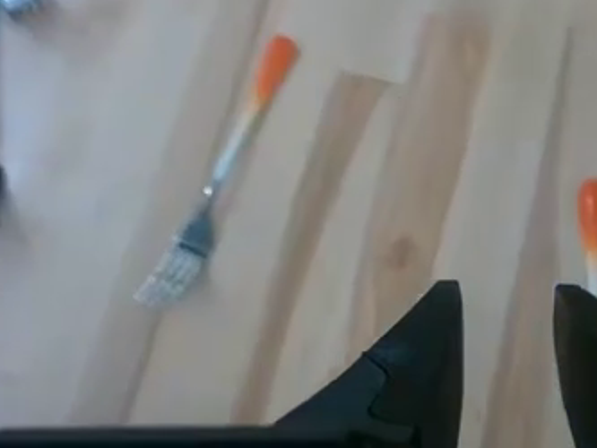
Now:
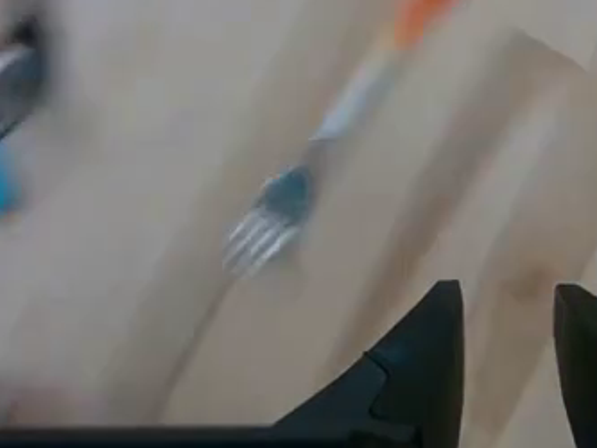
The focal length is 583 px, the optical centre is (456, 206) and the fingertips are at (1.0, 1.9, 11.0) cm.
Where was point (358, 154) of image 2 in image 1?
[244, 189]
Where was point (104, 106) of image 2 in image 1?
[45, 205]
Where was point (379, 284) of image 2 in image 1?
[280, 287]
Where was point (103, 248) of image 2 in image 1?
[56, 316]
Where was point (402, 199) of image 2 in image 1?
[285, 216]
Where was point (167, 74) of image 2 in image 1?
[90, 168]
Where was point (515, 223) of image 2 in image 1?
[377, 213]
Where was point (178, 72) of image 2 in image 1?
[97, 165]
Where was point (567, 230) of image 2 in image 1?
[420, 208]
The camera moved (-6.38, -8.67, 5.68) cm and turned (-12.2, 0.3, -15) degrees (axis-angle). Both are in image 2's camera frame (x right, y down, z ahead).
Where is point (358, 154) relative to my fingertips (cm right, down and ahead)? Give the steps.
In image 1: (244, 189)
Lens distortion: small
With the camera's turn undone = (244, 189) rotated by (12.2, -0.3, 15) degrees = (261, 5)
Disparity in y = 5 - 154 = -149 px
Pixels from centre = 5 - 206 = -201 px
Depth = (focal length * move down - pixels from centre * move ahead) / disparity = (583 * (-8.67) - (-201) * 5.68) / (-149) = (-5054.61 - (-1141.68)) / (-149) = -3912.93 / (-149) = 26.3 cm
Right of the camera = (x - centre x) * depth / focal length = (358 - 456) * 26.3 / 583 = -4.4 cm
Down from the camera = (y - centre y) * depth / focal length = (154 - 206) * 26.3 / 583 = -2.3 cm
From the fingertips = (right, down, depth) - fingertips = (-4.4, -2.3, 26.3) - (1.0, 1.9, 11.0) = (-5.4, -4.2, 15.3) cm
Between the fingers? no
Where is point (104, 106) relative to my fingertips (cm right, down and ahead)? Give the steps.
In image 1: (45, 205)
Lens distortion: small
With the camera's turn undone = (45, 205) rotated by (12.2, -0.3, 15) degrees = (54, -33)
Disparity in y = -33 - 106 = -139 px
Pixels from centre = -33 - 206 = -239 px
Depth = (focal length * move down - pixels from centre * move ahead) / disparity = (583 * (-8.67) - (-239) * 5.68) / (-139) = (-5054.61 - (-1357.52)) / (-139) = -3697.09 / (-139) = 26.6 cm
Right of the camera ≈ -16.3 cm
Down from the camera ≈ -4.6 cm
From the fingertips = (right, down, depth) - fingertips = (-16.3, -4.6, 26.6) - (1.0, 1.9, 11.0) = (-17.3, -6.5, 15.6) cm
Between the fingers? no
